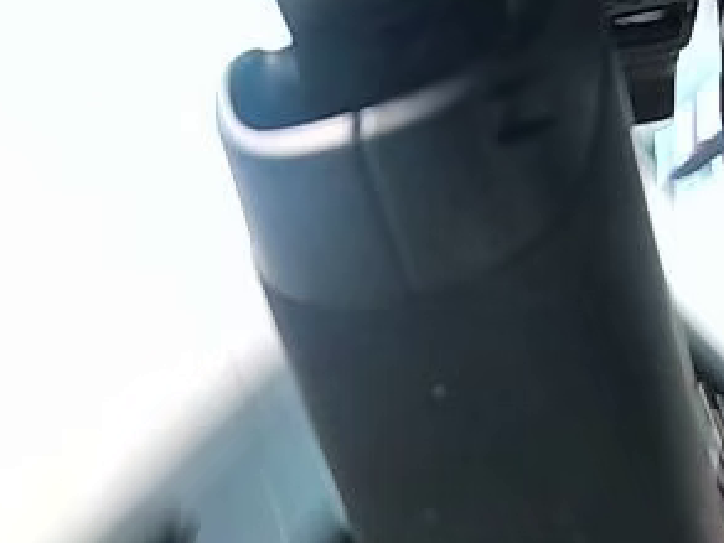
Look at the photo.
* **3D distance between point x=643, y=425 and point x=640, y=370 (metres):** 0.005
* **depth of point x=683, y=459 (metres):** 0.063
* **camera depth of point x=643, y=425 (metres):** 0.061
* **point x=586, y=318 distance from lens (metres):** 0.059
